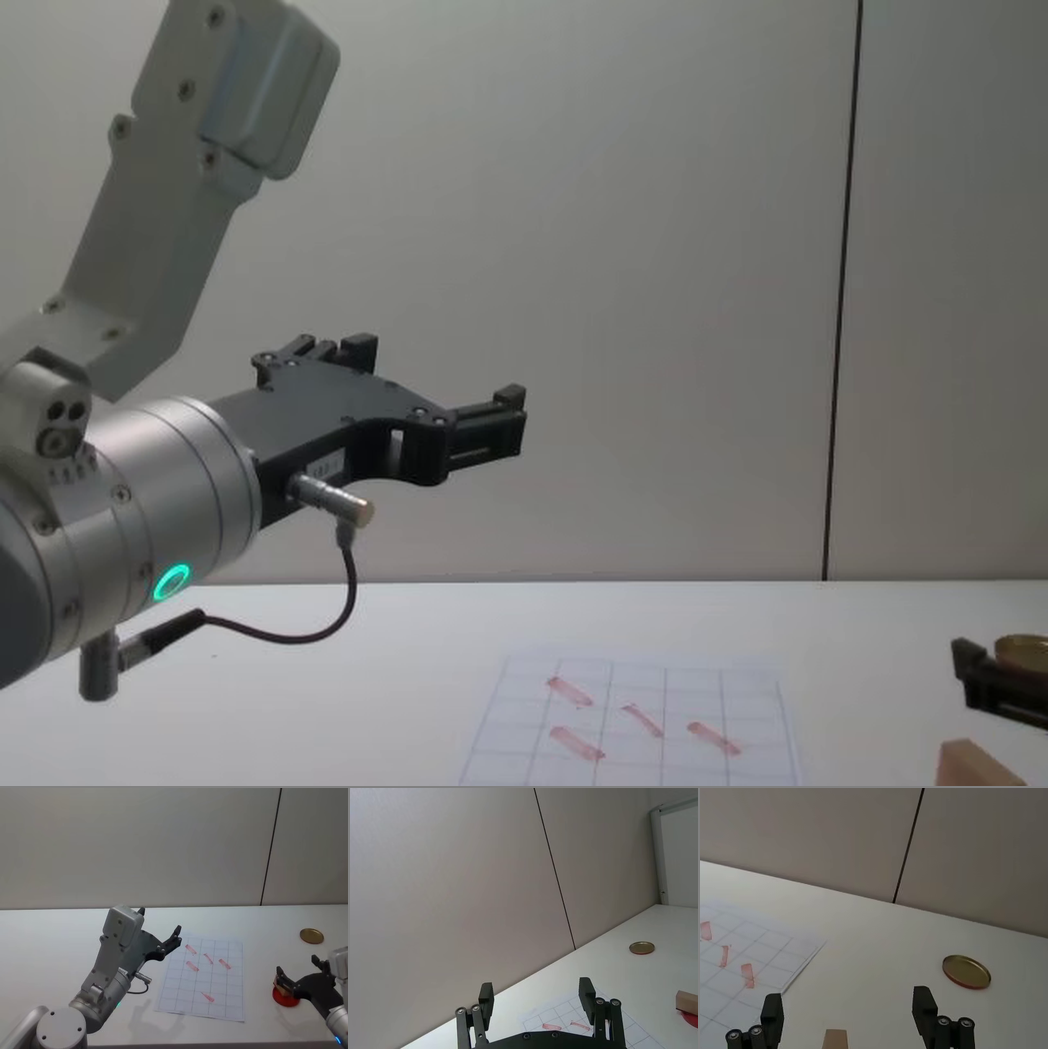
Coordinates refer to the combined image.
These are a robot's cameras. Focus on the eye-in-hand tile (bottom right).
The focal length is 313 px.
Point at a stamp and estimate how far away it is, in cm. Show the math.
Location: (835, 1048)
Endpoints: (822, 1047), (848, 1047)
Size in pixels = 848 - 822 = 26 px
True size ≈ 2.1 cm
Depth = focal length × true size / size in pixels = 313 × 2.1 / 26 = 25.3 cm
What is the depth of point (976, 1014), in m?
0.354
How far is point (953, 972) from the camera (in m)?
0.403
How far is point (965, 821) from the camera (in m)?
0.468
